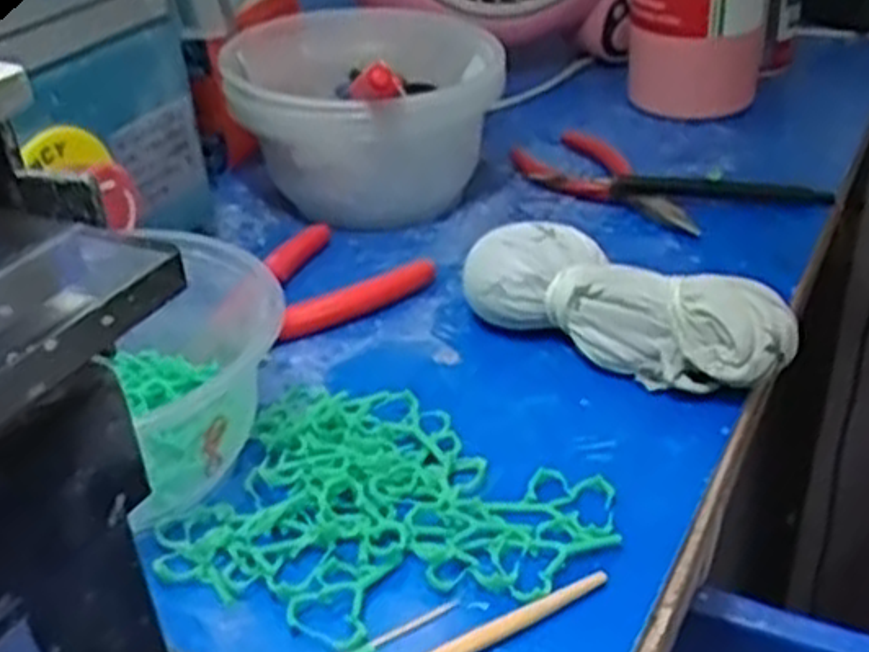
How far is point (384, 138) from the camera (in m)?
0.494
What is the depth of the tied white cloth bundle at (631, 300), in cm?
42.9
